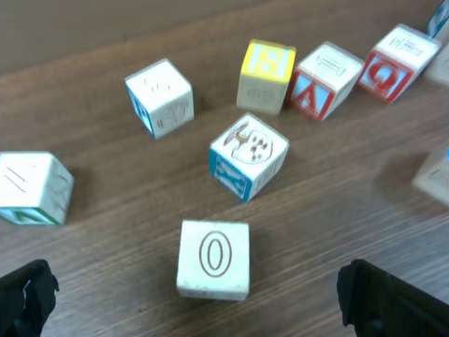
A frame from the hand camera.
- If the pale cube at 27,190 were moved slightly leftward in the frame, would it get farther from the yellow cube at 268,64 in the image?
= yes
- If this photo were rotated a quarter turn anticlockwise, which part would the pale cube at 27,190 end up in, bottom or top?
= bottom
